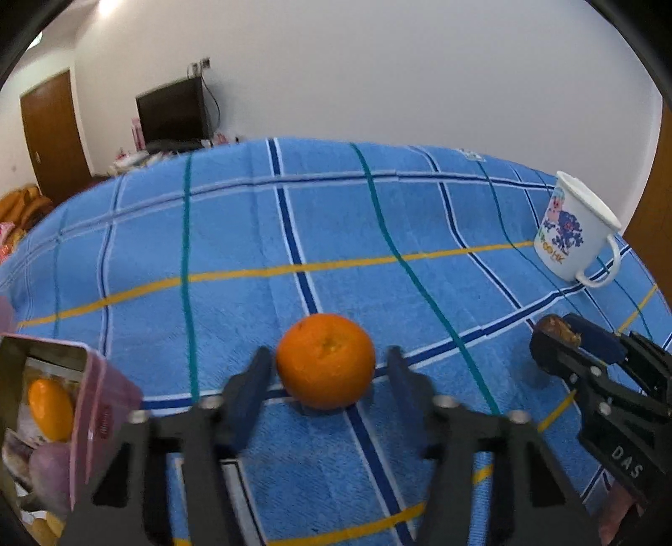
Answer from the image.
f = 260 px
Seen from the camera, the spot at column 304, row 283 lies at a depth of 6.5 in.
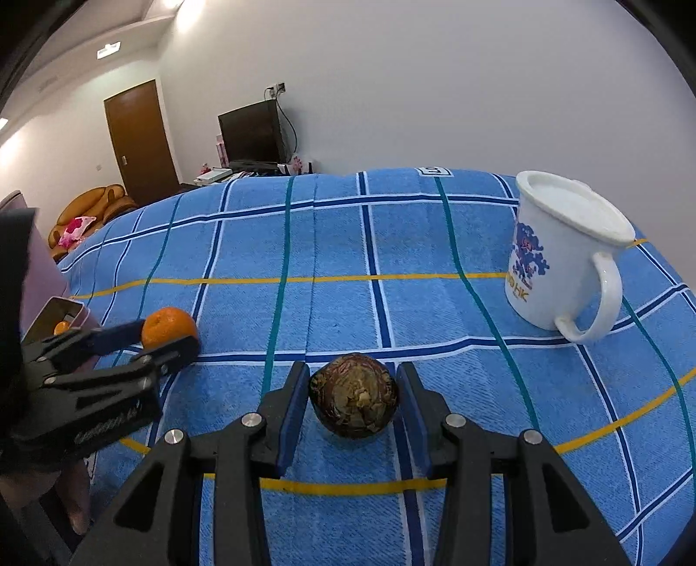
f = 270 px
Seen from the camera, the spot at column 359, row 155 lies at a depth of 50.1 in.
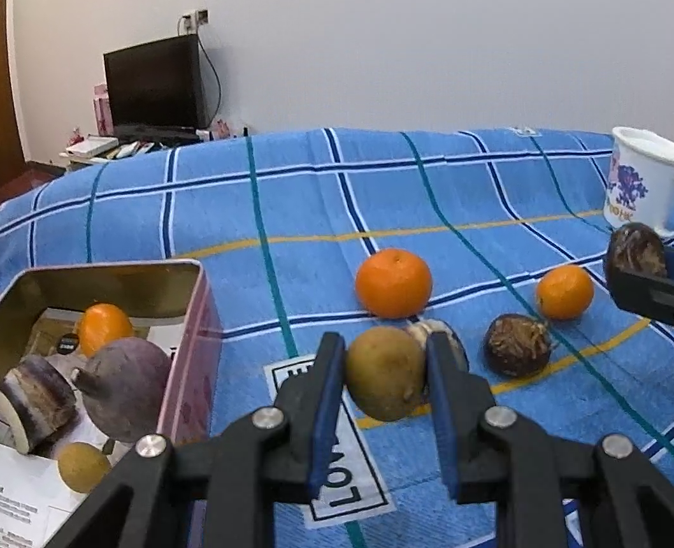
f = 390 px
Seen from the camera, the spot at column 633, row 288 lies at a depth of 5.2 in.
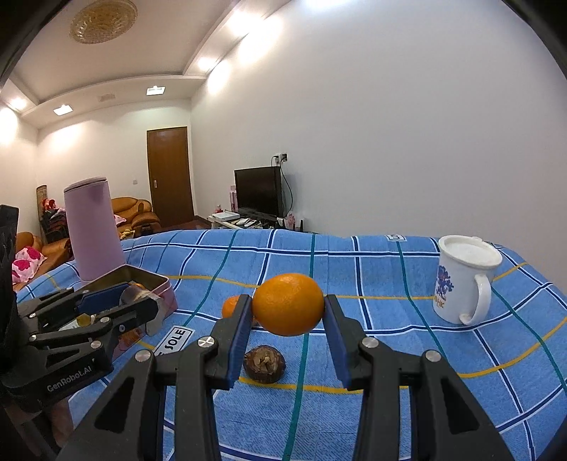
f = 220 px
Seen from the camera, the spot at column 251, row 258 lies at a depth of 14.9 in.
